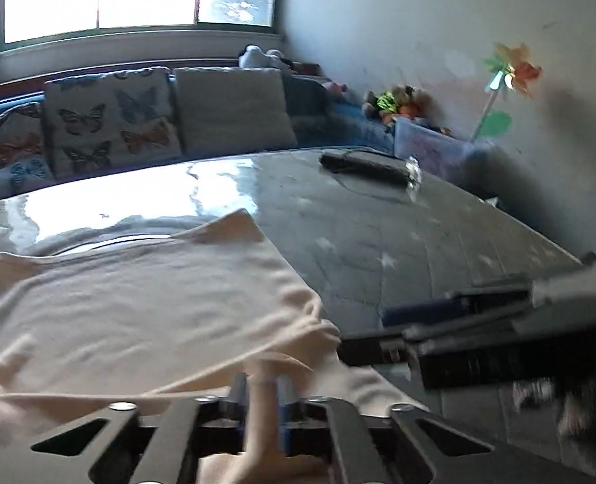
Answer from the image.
Which has the larger distance to the camera, the spot at (281, 218) or the spot at (471, 75)?
Answer:
The spot at (471, 75).
How far into the scene is the spot at (188, 62), counting from the camera?
Answer:
2.27 meters.
closer one? the spot at (380, 206) / the spot at (195, 103)
Answer:
The spot at (380, 206).
Please tell me the depth of the spot at (489, 255) as seen from the camera.
Answer:
0.46 meters.
Give me the direct distance from the spot at (188, 62) to the spot at (539, 137).
Answer:
2.08 meters.
